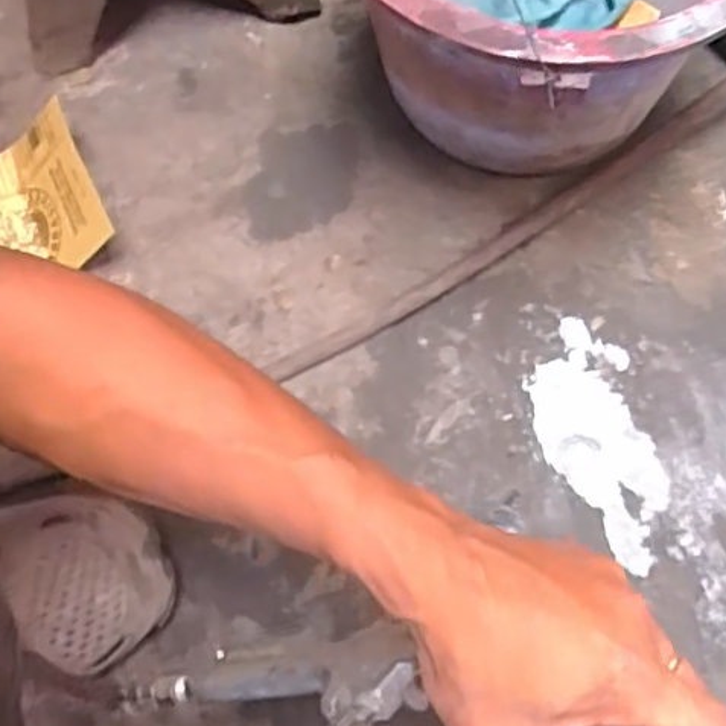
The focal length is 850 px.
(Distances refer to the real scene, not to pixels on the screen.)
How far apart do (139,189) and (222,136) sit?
0.236 feet

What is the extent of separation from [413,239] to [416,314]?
5.6 centimetres

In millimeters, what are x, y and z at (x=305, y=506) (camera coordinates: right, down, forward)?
(-21, 54, 338)

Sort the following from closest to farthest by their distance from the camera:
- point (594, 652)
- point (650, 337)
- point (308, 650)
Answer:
point (594, 652), point (308, 650), point (650, 337)

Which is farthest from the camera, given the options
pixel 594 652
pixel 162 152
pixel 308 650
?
pixel 162 152

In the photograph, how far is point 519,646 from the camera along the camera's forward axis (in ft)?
1.066

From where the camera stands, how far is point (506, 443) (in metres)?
0.573

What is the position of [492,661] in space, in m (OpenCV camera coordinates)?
(0.049, 0.109, 0.324)

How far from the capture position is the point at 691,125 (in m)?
0.596

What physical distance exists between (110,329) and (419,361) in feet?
0.896

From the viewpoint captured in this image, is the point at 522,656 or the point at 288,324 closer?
the point at 522,656

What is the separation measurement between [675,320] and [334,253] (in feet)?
0.804

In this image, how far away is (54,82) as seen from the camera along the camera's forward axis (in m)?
0.658

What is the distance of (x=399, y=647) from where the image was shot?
39.1 cm

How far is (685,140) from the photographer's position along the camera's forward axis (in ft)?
1.955

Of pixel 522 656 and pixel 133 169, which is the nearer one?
pixel 522 656

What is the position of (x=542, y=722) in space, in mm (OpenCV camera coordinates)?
(67, 131, 325)

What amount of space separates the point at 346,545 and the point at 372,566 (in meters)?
0.013

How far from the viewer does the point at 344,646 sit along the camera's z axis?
1.314ft

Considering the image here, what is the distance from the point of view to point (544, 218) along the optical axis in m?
0.569

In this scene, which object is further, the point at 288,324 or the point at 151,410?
the point at 288,324

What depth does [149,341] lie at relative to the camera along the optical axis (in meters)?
0.358

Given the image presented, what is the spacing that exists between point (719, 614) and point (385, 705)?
27.4 centimetres
